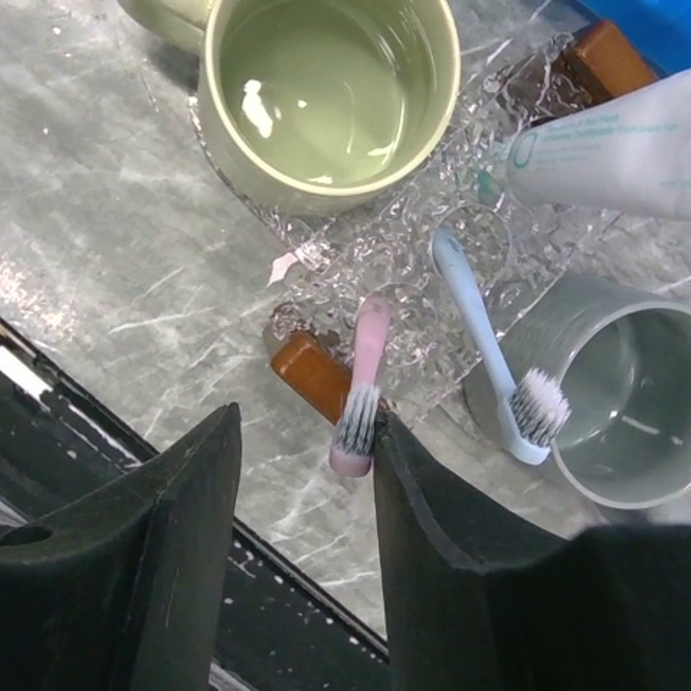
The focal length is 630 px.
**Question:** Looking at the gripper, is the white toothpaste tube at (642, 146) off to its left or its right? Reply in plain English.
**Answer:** For alignment with the white toothpaste tube at (642, 146), the direction of travel is right.

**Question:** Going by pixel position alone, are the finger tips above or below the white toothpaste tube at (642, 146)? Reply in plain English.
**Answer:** In the frame, the finger tips are below the white toothpaste tube at (642, 146).

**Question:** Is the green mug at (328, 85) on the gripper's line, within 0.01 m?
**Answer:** no

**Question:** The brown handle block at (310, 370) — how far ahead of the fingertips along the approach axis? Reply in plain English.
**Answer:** Ignoring sideways offset, the brown handle block at (310, 370) is ahead of the fingertips along the approach axis by 7.0 cm.

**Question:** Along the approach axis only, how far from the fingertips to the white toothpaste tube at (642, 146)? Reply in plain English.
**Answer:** Moving straight along its axis, the tool tip reaches the level of the white toothpaste tube at (642, 146) after 8.9 cm.

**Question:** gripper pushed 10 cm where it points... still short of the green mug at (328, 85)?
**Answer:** yes

